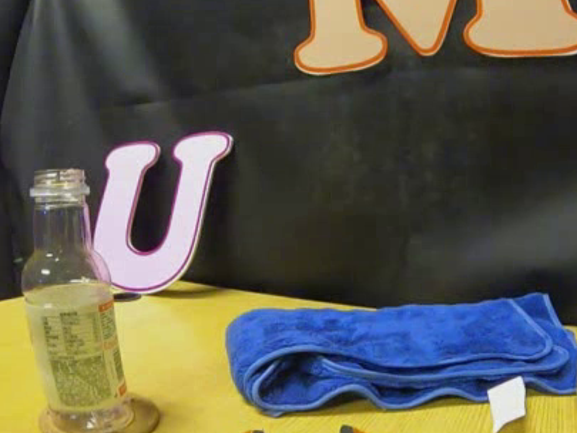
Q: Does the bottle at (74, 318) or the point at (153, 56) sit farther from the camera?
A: The point at (153, 56).
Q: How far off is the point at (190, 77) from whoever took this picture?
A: About 30.3 inches.
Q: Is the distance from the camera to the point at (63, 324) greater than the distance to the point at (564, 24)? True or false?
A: False.
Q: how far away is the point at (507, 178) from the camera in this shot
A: About 20.6 inches.
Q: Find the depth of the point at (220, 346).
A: About 20.2 inches.
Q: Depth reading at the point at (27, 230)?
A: About 36.7 inches.
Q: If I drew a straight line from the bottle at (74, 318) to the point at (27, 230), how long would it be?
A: About 31.5 inches.
